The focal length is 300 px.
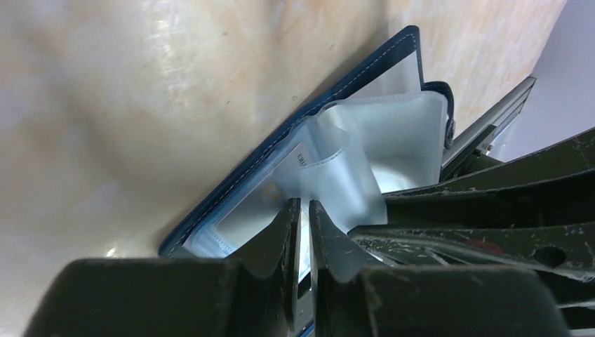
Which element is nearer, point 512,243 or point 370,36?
point 512,243

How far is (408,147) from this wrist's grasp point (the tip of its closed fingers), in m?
0.063

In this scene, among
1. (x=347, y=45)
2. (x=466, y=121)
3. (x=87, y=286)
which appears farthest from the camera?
(x=466, y=121)

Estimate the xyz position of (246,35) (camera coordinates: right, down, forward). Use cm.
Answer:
(-1.9, -4.5, 10.2)

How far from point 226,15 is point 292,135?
0.058m

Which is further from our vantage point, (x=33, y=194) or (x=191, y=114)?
(x=191, y=114)

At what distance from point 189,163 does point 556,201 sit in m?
0.151

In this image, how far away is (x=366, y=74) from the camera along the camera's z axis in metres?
0.146

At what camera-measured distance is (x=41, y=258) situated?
8.7cm

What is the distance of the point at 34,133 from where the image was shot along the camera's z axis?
7.3 cm

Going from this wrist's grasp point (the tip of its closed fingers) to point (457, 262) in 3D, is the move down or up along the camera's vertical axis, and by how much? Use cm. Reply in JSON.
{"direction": "down", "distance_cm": 2.3}

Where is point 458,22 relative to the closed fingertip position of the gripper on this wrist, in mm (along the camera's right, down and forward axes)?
(113, -125, 68)

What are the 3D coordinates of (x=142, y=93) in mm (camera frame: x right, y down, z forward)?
(-46, -22, 86)

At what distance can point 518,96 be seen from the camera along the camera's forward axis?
53.3cm

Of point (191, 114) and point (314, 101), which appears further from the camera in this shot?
point (314, 101)

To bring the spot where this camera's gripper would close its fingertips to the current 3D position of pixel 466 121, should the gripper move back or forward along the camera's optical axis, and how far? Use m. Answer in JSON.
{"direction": "forward", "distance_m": 0.209}

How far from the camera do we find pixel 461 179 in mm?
144

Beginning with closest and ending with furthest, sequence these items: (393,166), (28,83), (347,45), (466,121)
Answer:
(28,83), (347,45), (393,166), (466,121)

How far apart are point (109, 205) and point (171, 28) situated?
0.187 feet

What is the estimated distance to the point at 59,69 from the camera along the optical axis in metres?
0.071

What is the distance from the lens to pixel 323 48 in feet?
0.428

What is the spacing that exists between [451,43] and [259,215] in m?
0.193

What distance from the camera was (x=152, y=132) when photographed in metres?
0.093

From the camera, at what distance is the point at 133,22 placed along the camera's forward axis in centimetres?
7.7

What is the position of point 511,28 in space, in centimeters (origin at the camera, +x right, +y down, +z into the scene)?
(22.0, -14.8, 31.6)

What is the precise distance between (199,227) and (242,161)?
31 mm
